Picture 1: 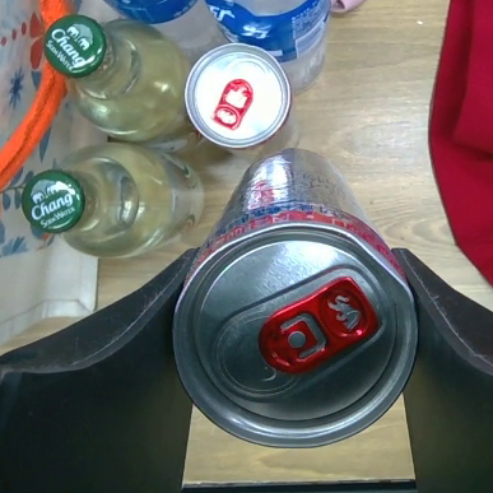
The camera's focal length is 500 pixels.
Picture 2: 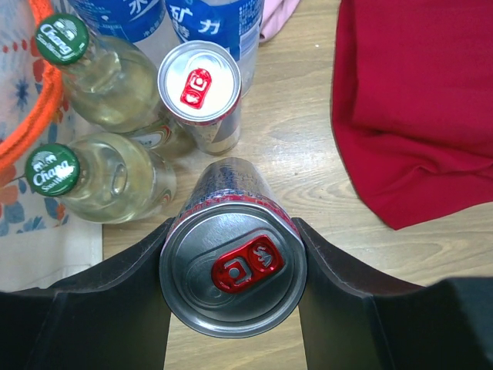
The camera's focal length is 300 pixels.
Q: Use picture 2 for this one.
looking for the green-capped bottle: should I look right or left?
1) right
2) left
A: 2) left
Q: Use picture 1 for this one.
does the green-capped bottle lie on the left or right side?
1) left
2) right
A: 1) left
